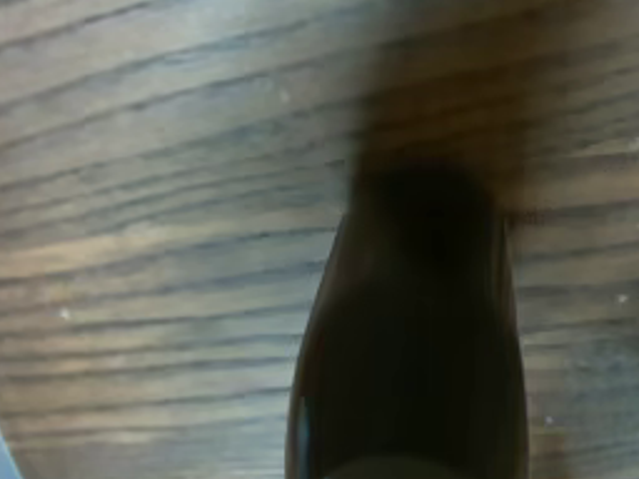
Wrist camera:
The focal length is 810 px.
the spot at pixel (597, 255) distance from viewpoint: 6.4 in
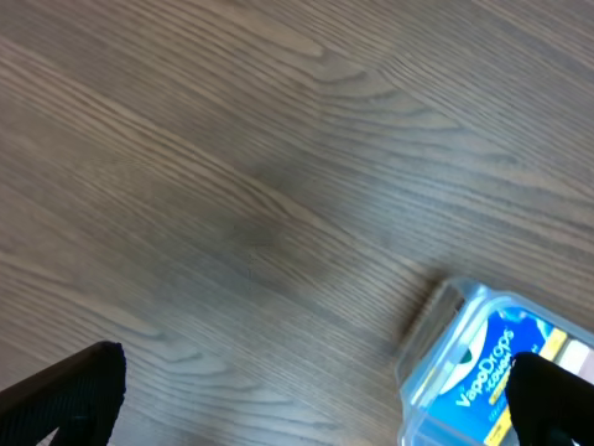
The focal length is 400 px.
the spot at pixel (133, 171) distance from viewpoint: 13.8 in
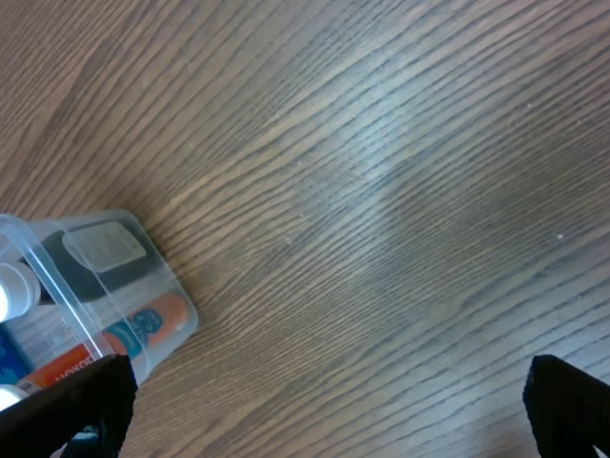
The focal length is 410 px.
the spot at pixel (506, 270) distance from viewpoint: 9.7 in
